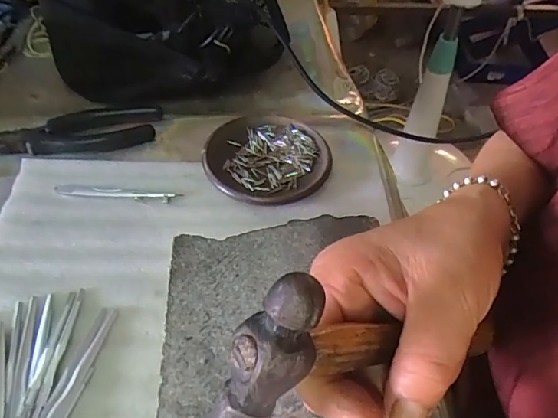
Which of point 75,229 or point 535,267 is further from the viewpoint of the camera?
point 75,229

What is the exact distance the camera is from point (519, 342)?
0.729ft

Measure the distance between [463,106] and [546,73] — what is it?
1170 millimetres

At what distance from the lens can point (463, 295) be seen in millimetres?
171

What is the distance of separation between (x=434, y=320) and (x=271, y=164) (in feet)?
0.922

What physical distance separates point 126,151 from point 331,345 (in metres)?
0.333

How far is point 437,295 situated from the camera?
0.562ft

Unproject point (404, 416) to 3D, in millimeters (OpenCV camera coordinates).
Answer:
(45, 75, 165)

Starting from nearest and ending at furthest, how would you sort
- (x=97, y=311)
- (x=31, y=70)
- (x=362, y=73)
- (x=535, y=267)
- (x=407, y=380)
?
1. (x=407, y=380)
2. (x=535, y=267)
3. (x=97, y=311)
4. (x=31, y=70)
5. (x=362, y=73)

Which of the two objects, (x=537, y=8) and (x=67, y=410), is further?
(x=537, y=8)

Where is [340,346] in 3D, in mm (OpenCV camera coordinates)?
(22, 48, 160)

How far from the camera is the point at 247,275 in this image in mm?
294

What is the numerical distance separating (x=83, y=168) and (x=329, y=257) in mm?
310

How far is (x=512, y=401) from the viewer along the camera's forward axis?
0.726 ft

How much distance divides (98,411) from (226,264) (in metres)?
0.120

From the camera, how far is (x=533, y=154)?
0.286 metres

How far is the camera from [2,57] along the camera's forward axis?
542 millimetres

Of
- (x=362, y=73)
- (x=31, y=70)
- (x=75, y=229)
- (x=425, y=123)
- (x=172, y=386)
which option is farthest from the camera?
(x=362, y=73)

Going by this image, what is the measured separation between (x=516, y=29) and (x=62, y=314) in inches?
59.55

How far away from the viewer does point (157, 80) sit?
488mm

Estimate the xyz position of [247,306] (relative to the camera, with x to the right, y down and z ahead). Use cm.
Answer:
(-1.9, 6.0, 28.2)

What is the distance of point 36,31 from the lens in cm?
56.4

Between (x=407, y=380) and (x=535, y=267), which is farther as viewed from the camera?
(x=535, y=267)
